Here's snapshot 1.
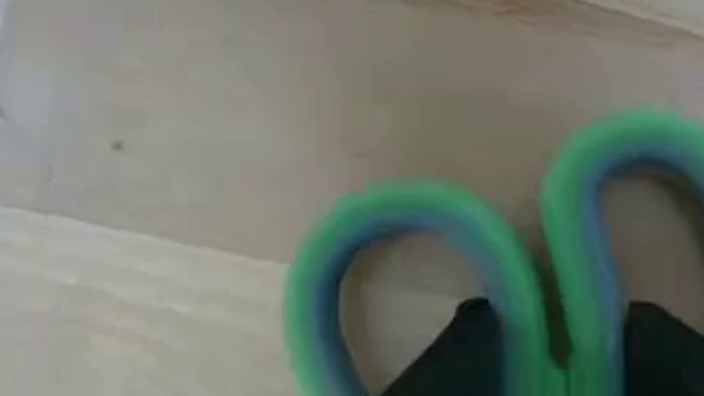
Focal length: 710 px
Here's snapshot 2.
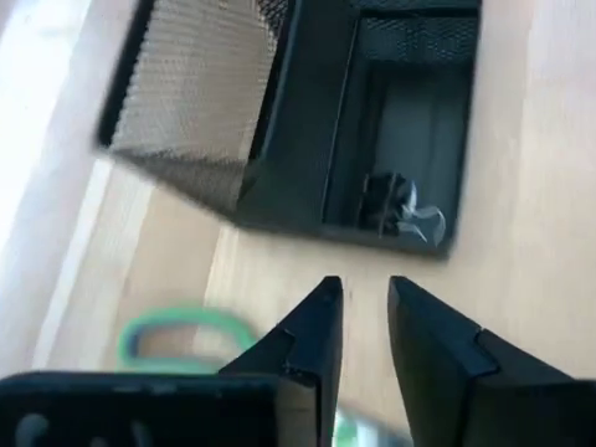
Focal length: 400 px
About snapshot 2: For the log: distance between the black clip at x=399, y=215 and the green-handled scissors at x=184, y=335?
122 mm
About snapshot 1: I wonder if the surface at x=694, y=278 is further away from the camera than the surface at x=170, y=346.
no
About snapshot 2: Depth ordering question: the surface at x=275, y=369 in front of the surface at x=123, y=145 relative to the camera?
yes
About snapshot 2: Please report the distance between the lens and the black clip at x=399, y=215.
189 mm
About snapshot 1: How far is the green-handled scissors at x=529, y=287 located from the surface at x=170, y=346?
62 mm
